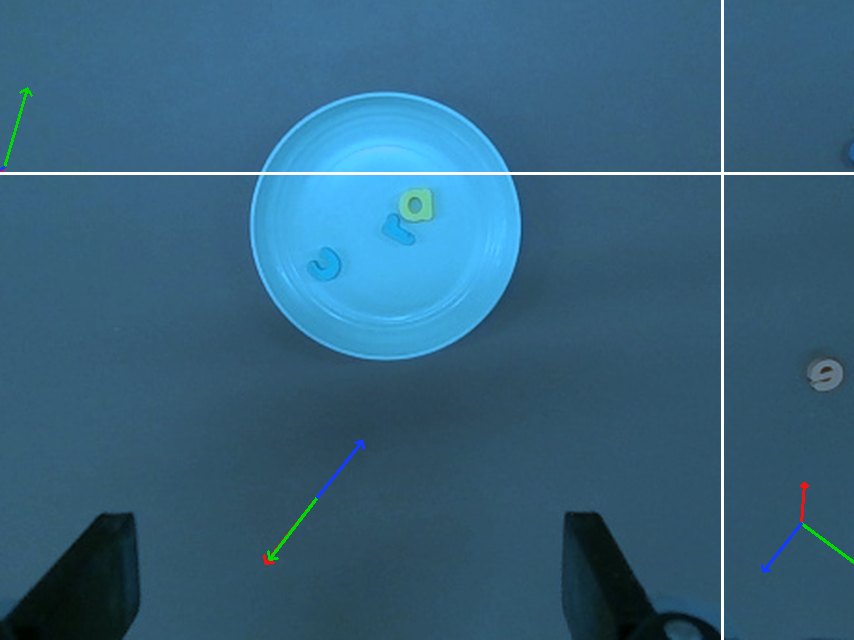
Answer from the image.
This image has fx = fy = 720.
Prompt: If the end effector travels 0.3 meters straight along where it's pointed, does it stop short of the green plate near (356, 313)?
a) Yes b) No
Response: a

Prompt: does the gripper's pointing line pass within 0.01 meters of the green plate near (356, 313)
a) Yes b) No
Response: b

